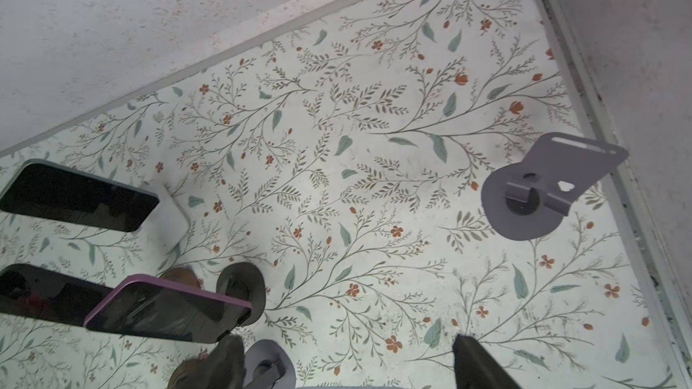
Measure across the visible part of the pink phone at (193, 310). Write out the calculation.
True size ≈ 14.7 cm
Edges: (101, 301), (247, 316)
Apparent size = √((247 - 101)² + (316 - 301)²) = 147 px
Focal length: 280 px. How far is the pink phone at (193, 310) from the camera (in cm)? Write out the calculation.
Distance = focal length · true size / apparent size = 280 · 14.7 / 147 = 28.0 cm
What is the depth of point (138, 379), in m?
0.43
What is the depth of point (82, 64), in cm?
47.9
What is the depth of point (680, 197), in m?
0.29
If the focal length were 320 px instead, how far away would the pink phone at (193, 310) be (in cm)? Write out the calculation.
Distance = focal length · true size / apparent size = 320 · 14.7 / 147 = 32.0 cm
